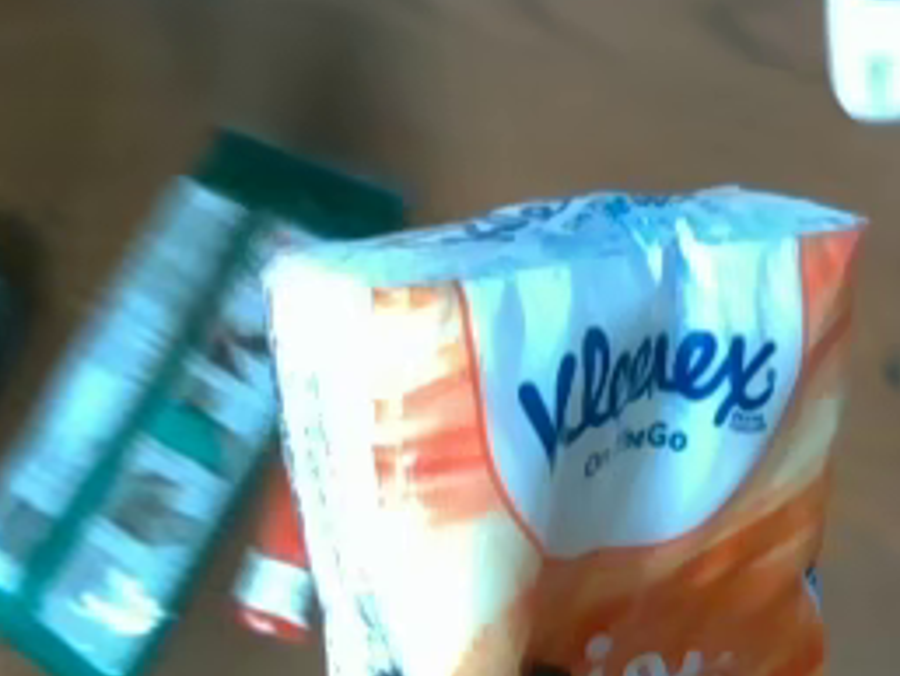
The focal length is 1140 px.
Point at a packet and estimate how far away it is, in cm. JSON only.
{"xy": [555, 362], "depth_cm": 8.2}
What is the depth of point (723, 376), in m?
0.093
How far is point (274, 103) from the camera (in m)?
0.662
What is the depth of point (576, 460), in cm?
8.6
